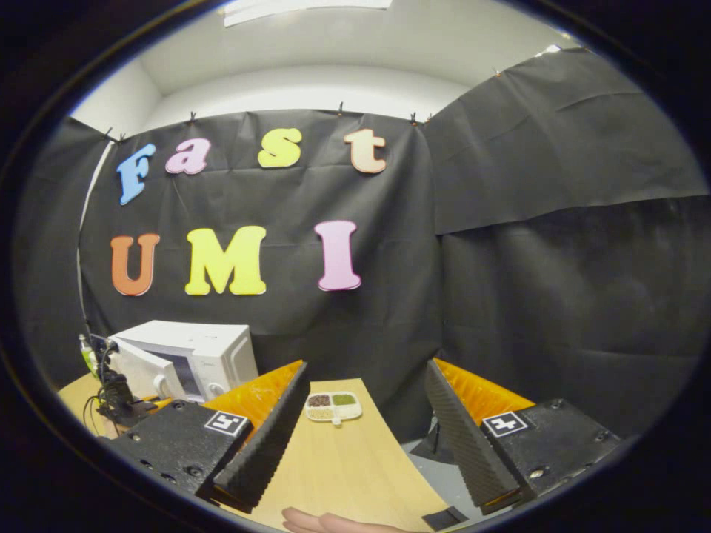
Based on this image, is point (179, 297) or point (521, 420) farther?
point (179, 297)

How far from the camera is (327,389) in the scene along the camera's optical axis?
0.720 metres

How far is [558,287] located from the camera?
0.488 meters

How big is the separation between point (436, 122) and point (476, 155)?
0.403 meters

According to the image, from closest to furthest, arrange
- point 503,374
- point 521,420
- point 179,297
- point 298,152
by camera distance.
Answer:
point 521,420 < point 503,374 < point 179,297 < point 298,152

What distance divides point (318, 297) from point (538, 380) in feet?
2.898

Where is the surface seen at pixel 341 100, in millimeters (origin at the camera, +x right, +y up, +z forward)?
(-85, 1043, 1011)

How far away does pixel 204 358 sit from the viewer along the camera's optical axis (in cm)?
44.4

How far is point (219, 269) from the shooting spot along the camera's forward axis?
844 mm

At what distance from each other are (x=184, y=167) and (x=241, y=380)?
3.410 feet

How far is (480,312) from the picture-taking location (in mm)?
803

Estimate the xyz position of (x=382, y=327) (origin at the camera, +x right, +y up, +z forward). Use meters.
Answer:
(0.117, -0.301, 1.001)

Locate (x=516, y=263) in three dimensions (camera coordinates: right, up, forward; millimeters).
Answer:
(520, 12, 643)

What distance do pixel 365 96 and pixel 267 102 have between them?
553 mm

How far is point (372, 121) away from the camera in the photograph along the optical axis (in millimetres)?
1036

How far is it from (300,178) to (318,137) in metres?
0.274

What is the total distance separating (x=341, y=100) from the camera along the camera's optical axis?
101.1 cm

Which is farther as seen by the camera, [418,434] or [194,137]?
[418,434]

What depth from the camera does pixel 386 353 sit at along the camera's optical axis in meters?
0.994

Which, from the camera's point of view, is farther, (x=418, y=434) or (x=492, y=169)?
(x=418, y=434)

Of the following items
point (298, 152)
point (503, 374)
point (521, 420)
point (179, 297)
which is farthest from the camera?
point (298, 152)

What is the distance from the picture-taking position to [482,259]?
797mm

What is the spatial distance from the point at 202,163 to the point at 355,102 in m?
0.882
